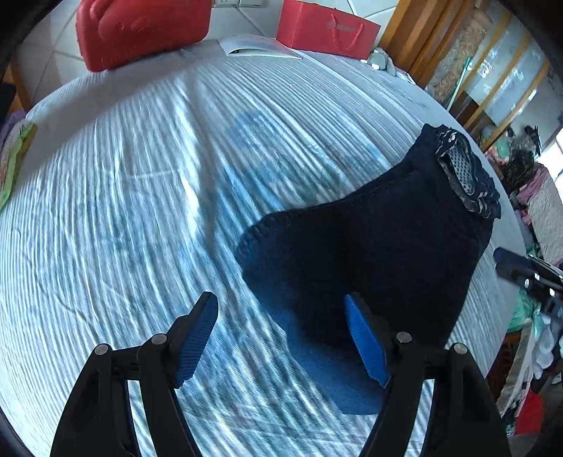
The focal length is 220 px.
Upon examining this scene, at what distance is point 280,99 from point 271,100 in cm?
1.6

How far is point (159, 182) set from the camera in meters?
0.173

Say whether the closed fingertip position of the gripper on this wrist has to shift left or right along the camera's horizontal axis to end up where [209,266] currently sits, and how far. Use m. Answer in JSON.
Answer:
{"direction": "left", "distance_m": 0.051}

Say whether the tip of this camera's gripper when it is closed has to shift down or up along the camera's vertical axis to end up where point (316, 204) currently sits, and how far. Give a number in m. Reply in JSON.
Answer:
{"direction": "up", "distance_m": 0.067}

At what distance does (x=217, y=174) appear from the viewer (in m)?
0.188

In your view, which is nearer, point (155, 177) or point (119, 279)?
point (119, 279)

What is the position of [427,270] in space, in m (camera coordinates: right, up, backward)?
(0.139, -0.029, -0.168)

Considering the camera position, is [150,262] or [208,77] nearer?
[150,262]

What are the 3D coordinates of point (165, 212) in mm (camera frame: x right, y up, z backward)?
(-94, 23, -164)

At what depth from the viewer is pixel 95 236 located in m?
0.141

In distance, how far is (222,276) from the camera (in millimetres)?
153

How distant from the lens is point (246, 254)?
15.8 centimetres

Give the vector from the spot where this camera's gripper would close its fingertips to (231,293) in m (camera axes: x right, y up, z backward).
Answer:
(-0.033, -0.003, -0.019)

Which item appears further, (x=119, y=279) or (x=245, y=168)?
(x=245, y=168)

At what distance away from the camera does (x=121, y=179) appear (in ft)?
0.546

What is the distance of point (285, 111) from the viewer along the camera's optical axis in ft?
0.807

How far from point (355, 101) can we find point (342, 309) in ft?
1.135

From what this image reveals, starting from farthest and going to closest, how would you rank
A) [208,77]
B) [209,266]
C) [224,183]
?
[208,77] → [224,183] → [209,266]

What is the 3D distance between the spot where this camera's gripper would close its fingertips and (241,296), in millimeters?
33

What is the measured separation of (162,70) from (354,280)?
0.448 metres

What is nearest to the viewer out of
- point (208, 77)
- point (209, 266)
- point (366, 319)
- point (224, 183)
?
point (366, 319)

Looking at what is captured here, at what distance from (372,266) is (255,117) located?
0.690 ft

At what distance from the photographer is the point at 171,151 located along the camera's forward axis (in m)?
0.190

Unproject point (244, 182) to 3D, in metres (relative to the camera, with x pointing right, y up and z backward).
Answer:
(-0.031, 0.051, -0.189)

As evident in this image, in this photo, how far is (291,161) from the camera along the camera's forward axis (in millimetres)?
211

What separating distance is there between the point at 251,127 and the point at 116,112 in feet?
0.676

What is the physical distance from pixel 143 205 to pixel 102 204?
49 mm
